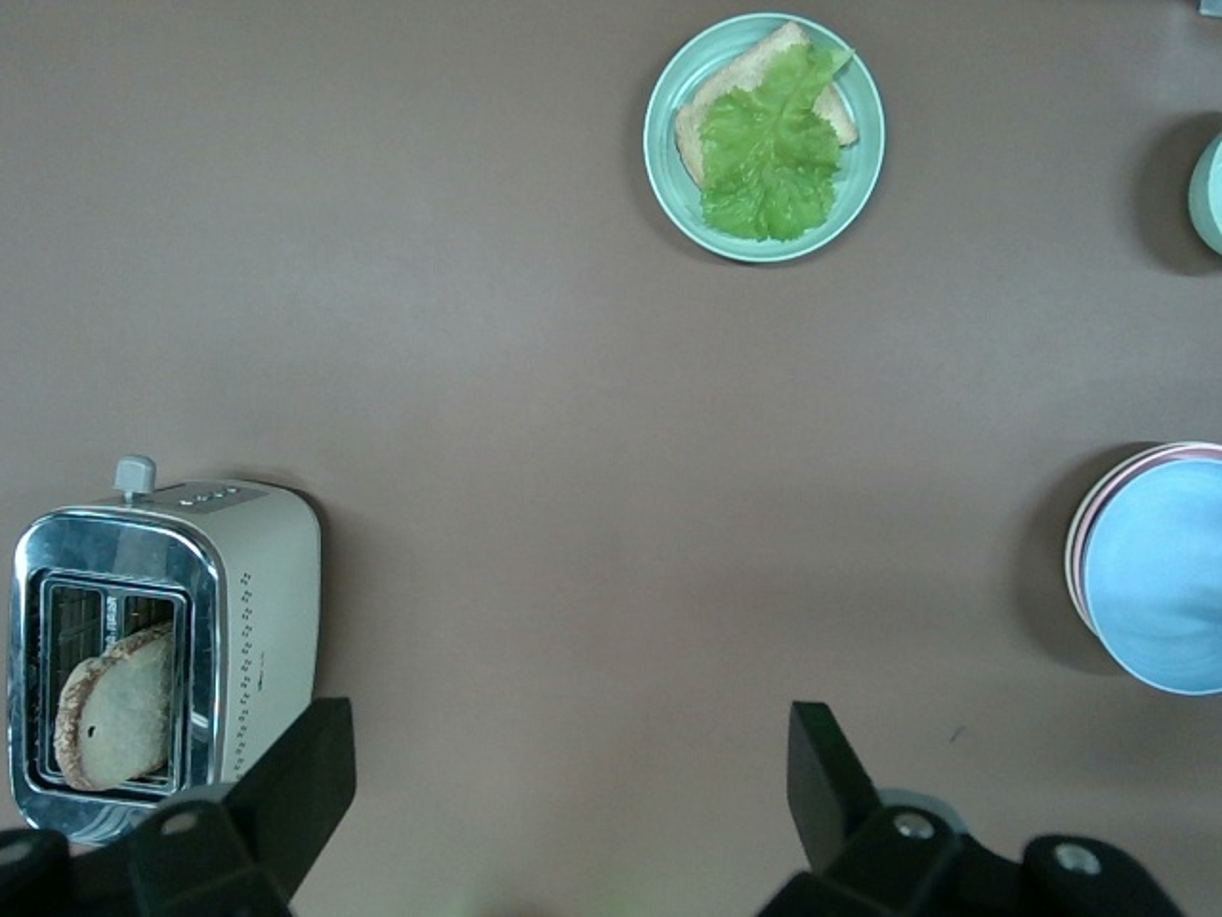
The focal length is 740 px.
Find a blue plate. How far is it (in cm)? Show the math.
Position in the image: (1152, 564)
Edge pixels: (1152, 469), (1152, 684)
Size in the image = 684 − 469 = 215 px
Actual size ≈ 18.7 cm
Distance from the camera = focal length × actual size ÷ size in the image = 740 × 18.7 ÷ 215 = 64.4 cm
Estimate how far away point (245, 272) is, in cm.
65.7
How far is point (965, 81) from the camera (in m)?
0.626
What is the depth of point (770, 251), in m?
0.634
